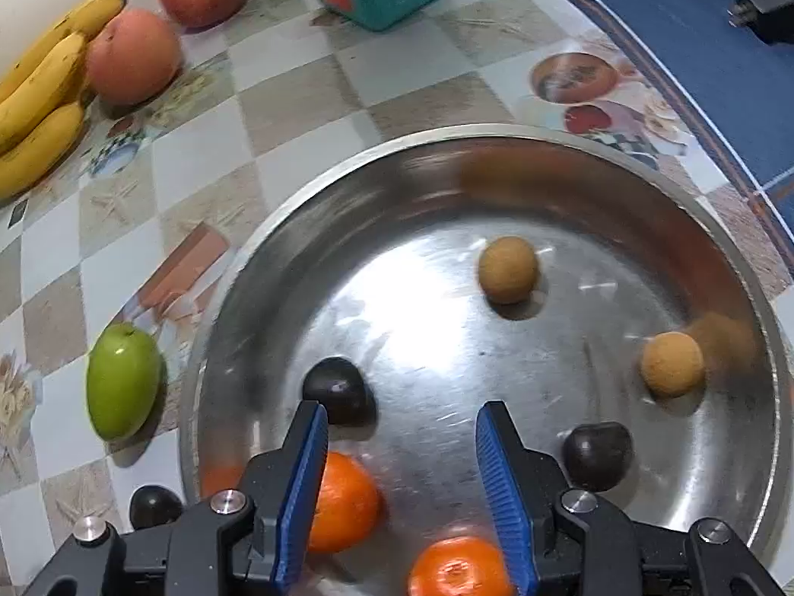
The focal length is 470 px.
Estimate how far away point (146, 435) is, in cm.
20.3
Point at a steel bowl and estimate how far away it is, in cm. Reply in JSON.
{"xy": [363, 268], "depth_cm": 20.7}
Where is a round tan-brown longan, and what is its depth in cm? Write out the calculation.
Location: (507, 268)
Opposite edges: (508, 236), (508, 304)
Size in pixels = 304 - 236 = 68 px
Physical size ~ 2.7 cm
Depth = focal length * physical size / size in pixels = 470 * 2.7 / 68 = 18.7 cm
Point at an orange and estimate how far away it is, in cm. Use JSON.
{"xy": [461, 591], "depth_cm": 13.1}
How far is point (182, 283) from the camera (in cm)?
22.6
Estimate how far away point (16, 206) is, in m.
0.29
